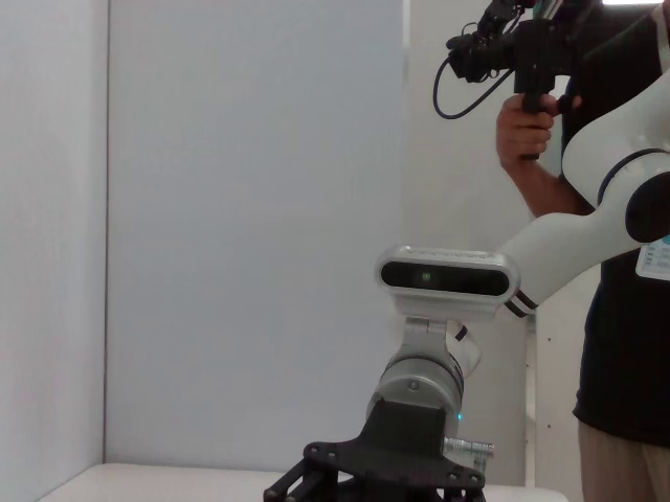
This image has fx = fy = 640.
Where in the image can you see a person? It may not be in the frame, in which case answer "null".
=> (618, 346)
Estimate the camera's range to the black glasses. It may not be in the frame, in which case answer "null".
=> null
